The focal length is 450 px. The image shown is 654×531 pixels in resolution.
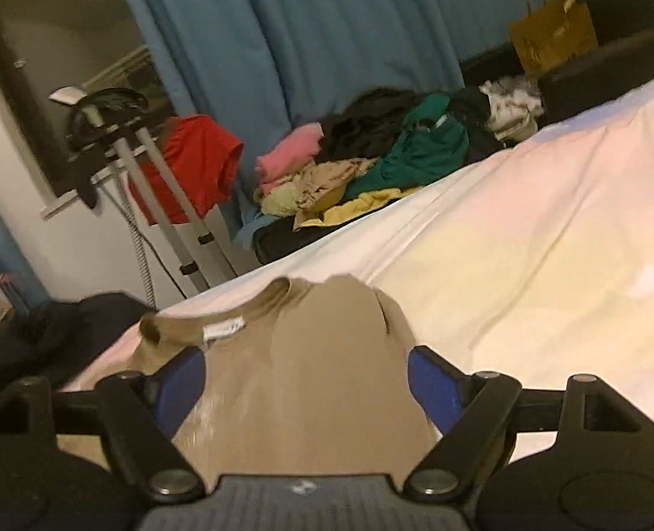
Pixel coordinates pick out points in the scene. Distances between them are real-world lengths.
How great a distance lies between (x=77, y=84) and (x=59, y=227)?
2.023ft

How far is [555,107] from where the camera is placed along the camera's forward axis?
93.4 centimetres

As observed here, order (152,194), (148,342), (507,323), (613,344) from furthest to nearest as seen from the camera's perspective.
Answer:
1. (152,194)
2. (148,342)
3. (507,323)
4. (613,344)

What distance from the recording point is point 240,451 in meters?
0.354

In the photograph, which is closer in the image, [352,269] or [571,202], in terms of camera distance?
[571,202]

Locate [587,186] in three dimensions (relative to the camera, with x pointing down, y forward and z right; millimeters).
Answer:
(-91, 461, 313)

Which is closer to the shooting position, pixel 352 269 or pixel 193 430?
pixel 193 430

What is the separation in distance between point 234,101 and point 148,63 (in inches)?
19.52

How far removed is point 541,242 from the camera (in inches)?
17.24

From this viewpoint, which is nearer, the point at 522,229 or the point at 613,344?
the point at 613,344

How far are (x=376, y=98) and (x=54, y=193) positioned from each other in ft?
4.558

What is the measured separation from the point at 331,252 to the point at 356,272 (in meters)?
0.078

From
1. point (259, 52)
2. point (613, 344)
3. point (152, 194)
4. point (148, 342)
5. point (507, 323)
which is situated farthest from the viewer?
point (259, 52)

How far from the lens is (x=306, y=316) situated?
1.463 feet

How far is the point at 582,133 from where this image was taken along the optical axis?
0.557 meters

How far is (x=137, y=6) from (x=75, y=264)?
3.579 feet

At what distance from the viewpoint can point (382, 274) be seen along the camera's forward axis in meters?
0.499

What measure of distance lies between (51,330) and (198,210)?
2.506ft

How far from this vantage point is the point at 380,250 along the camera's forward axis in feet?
1.818

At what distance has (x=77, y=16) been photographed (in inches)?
56.09

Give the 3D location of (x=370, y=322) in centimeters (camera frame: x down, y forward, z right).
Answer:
(5.3, 41.3, 4.0)

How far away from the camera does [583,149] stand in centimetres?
52.0

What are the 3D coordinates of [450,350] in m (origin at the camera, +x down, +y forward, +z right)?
(0.076, 0.384, 0.111)
